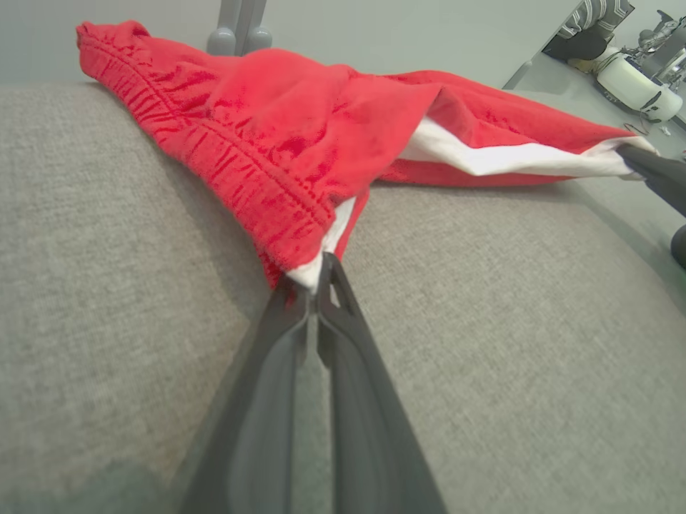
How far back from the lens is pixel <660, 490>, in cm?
Roughly 12.5 cm from the viewpoint.
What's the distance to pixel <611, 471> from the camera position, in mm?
Somewhere near 116 mm.
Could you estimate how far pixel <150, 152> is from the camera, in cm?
10.3 cm, roughly.
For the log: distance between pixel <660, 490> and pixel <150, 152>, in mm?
Estimated: 207 mm.
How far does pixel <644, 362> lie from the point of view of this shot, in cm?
About 16.6 cm.
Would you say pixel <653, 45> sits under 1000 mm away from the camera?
nope
